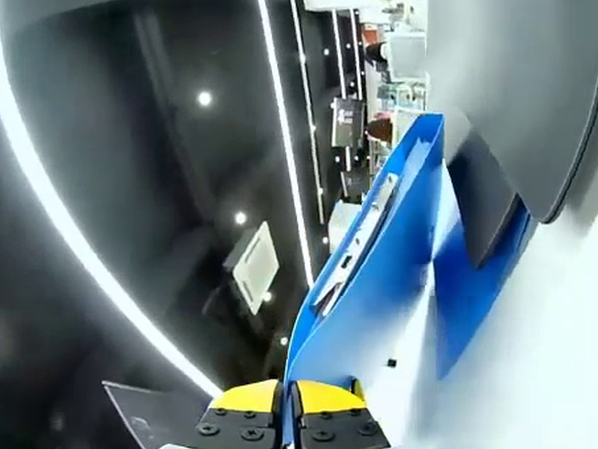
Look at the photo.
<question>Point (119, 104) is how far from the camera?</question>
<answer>About 1.83 metres.</answer>
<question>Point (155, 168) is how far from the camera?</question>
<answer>About 2.30 metres.</answer>
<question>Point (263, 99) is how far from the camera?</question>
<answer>About 3.74 metres.</answer>
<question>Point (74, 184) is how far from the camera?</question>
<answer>About 1.58 metres.</answer>
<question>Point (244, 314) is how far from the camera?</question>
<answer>About 3.77 metres.</answer>
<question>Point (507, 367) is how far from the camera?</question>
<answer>About 0.10 metres.</answer>
